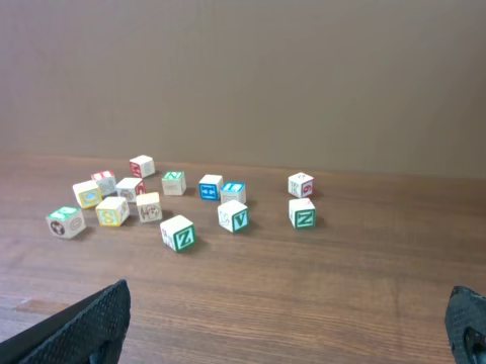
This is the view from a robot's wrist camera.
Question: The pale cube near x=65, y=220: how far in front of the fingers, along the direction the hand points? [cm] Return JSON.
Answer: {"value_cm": 29.2}

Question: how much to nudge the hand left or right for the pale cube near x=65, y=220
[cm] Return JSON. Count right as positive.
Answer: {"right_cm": -29.3}

